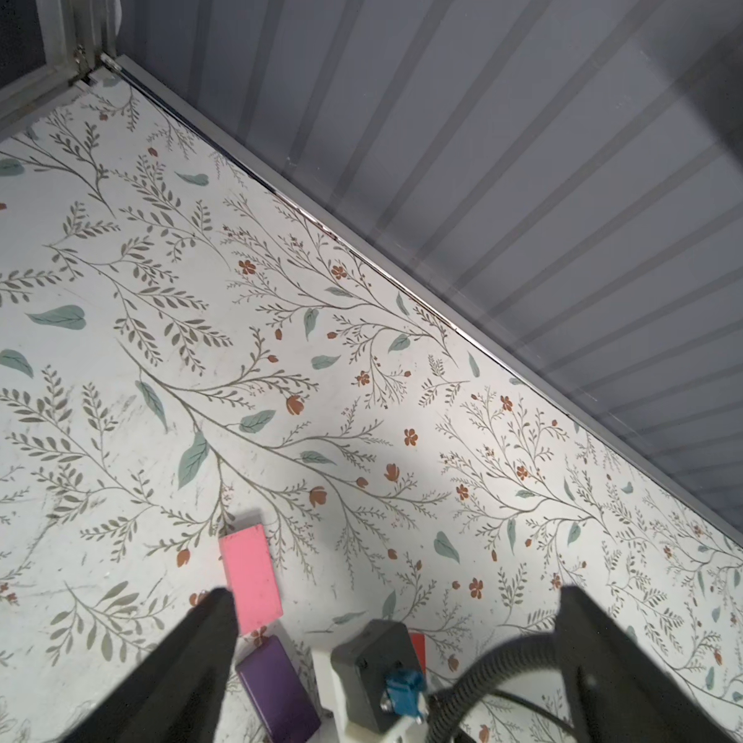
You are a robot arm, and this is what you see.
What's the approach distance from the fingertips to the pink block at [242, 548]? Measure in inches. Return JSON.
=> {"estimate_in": 5.5}
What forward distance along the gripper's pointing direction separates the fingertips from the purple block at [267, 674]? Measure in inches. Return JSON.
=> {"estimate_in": 3.7}
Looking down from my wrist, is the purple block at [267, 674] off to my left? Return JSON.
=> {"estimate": true}
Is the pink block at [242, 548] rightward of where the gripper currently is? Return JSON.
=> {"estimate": false}
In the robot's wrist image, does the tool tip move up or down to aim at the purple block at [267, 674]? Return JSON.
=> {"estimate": "down"}
